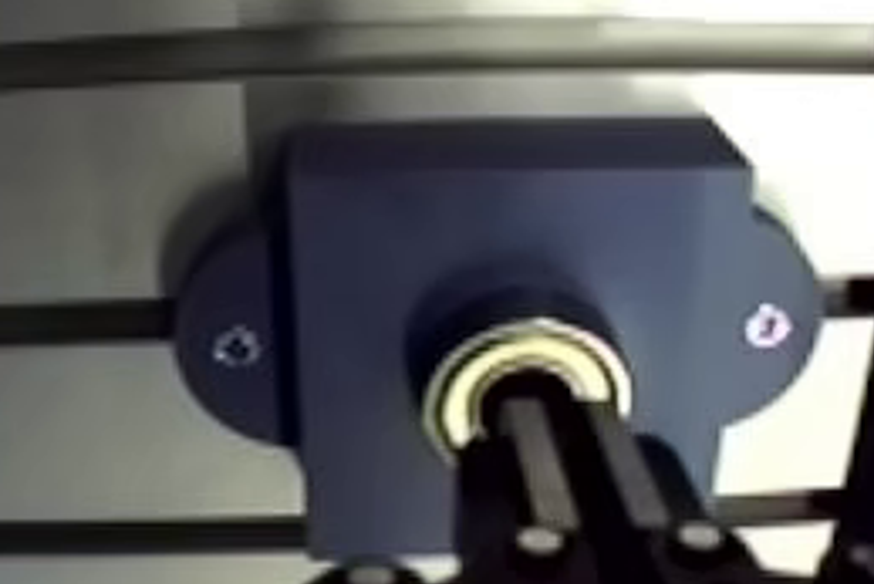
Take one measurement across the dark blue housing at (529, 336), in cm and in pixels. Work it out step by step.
Real size ≈ 11.8 cm
Opposite edges: (173, 346), (818, 328)
Size in pixels = √((818 − 173)² + (346 − 328)²) = 645 px
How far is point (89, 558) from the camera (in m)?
0.265
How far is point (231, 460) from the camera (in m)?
0.253
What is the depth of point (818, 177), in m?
0.226
